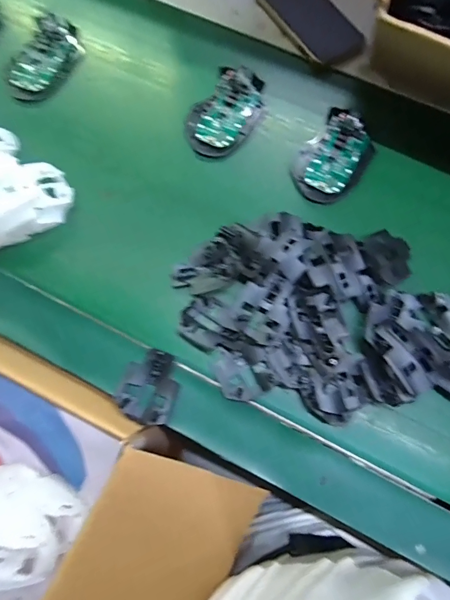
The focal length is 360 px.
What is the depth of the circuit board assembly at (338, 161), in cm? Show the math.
Opposite edges: (362, 119), (305, 198)
Physical size ≈ 10.6 cm
Size in pixels = √((362 - 305)² + (198 - 119)²) = 97 px
Depth = focal length × physical size / size in pixels = 360 × 10.6 / 97 = 39.3 cm
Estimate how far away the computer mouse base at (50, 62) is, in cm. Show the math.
Opposite edges: (68, 21), (19, 100)
Physical size ≈ 11.2 cm
Size in pixels = √((68 - 19)² + (100 - 21)²) = 93 px
Depth = focal length × physical size / size in pixels = 360 × 11.2 / 93 = 43.4 cm
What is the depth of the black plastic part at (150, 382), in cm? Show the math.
Opposite edges: (167, 353), (135, 421)
Physical size ≈ 7.0 cm
Size in pixels = √((167 - 135)² + (421 - 353)²) = 75 px
Depth = focal length × physical size / size in pixels = 360 × 7.0 / 75 = 33.6 cm
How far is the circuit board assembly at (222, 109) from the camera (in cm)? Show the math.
Opposite edges: (254, 72), (198, 155)
Physical size ≈ 11.4 cm
Size in pixels = √((254 - 198)² + (155 - 72)²) = 100 px
Depth = focal length × physical size / size in pixels = 360 × 11.4 / 100 = 41.0 cm
